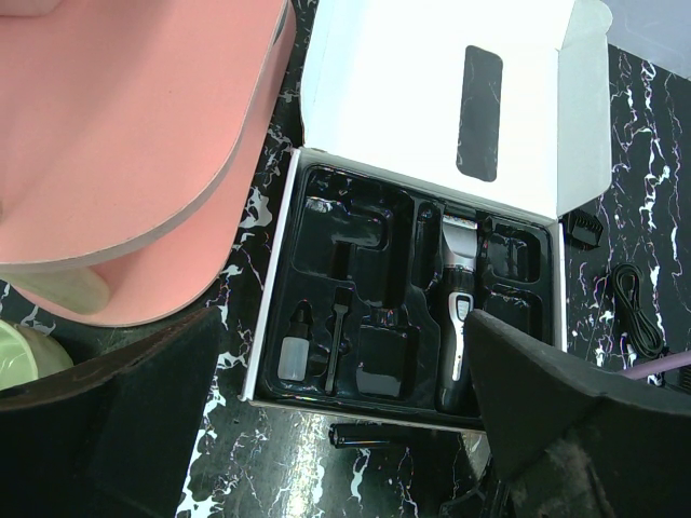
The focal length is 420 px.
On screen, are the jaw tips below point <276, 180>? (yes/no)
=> Yes.
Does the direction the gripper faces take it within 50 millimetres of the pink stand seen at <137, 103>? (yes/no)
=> no
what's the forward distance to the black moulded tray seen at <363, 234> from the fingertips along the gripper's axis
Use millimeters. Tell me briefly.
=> 202 millimetres in the pointing direction.
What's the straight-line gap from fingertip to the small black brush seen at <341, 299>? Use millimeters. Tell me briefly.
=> Close to 190 millimetres.
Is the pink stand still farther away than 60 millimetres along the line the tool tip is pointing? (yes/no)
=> yes
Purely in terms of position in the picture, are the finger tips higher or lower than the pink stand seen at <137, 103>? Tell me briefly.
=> The finger tips are lower in the picture.
